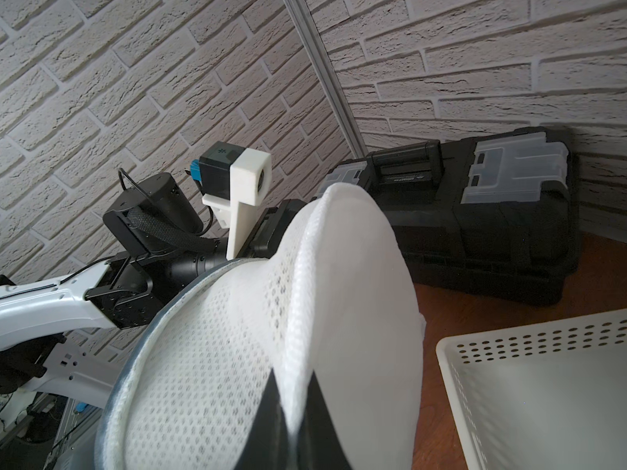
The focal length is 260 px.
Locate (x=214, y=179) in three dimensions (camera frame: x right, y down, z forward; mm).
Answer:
(-75, -39, 193)

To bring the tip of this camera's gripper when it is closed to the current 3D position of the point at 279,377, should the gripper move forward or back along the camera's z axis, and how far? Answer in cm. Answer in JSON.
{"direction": "back", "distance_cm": 2.3}

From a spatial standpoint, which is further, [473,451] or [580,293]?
[580,293]

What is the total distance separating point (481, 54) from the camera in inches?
17.47

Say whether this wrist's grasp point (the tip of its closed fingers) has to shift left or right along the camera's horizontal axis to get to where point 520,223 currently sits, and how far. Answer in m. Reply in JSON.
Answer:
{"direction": "right", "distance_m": 0.256}

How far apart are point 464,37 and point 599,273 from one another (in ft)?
1.290

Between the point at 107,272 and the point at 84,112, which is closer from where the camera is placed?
the point at 107,272

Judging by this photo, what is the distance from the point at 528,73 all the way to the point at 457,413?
1.484 ft

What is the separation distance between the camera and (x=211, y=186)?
197 mm

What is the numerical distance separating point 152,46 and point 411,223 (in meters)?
0.637

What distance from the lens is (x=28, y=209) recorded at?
0.516 m

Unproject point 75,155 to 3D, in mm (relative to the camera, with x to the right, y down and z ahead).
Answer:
(-519, -162, 530)

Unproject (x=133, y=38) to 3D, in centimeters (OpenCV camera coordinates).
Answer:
(-38.4, -38.9, 52.4)

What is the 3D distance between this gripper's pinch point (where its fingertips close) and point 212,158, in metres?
0.152

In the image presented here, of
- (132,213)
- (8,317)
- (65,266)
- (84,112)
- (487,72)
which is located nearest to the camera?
(132,213)

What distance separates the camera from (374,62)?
623 mm

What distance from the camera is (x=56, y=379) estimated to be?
1.234ft

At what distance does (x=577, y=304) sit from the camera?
1.345 ft

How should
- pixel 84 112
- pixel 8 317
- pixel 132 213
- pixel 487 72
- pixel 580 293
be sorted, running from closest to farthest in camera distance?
1. pixel 132 213
2. pixel 8 317
3. pixel 580 293
4. pixel 487 72
5. pixel 84 112

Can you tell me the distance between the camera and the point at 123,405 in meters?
0.092

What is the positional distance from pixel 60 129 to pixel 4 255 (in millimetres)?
288

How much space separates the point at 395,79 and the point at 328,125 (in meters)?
0.259

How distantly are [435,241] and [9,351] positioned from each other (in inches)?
24.30

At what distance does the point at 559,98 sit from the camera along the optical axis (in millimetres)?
407

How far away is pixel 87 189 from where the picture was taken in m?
0.559

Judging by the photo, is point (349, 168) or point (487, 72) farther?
point (349, 168)

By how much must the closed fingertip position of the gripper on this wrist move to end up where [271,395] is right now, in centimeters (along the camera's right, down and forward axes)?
(-0.6, -0.5, -1.8)
